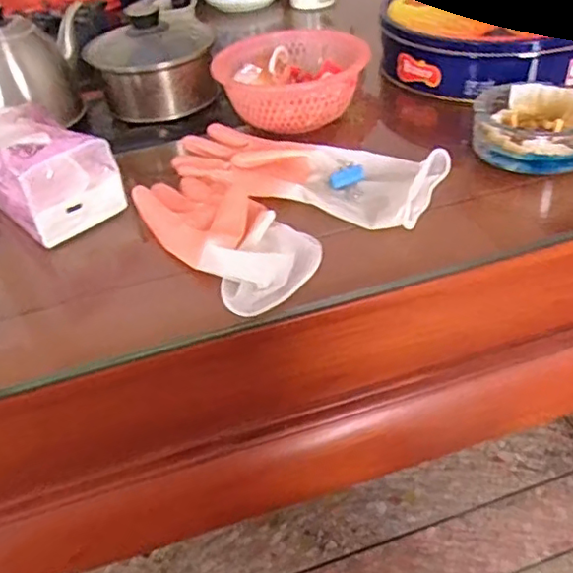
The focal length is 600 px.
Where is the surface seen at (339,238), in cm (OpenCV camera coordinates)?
(4.9, -4.4, 55.2)

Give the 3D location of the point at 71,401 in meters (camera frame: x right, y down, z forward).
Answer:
(-0.175, 0.094, 0.485)

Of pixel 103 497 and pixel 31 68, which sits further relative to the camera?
pixel 31 68

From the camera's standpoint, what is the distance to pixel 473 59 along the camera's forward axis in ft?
2.50

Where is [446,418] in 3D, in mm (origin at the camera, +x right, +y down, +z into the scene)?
(171, 142, 638)

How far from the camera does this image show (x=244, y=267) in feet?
1.57

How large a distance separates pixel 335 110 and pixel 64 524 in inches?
20.49

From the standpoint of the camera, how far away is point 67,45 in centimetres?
76.9

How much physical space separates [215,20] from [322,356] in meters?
0.80

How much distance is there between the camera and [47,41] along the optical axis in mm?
746

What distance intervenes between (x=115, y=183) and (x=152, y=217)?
2.73 inches

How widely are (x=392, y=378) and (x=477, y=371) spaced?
0.10 m

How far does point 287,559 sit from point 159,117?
27.21 inches

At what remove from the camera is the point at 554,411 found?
0.67m

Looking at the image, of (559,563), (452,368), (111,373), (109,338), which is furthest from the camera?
(559,563)

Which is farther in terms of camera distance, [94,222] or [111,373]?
[94,222]

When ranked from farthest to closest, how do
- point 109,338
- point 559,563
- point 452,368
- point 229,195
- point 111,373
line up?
point 559,563
point 109,338
point 452,368
point 229,195
point 111,373

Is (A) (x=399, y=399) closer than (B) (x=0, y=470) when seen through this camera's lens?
No

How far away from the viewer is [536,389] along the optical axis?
0.65 meters

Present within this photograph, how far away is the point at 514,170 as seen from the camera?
60.8 centimetres

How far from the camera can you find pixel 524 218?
2.091ft

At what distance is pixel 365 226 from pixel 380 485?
0.62 m

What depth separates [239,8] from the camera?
1.08 m
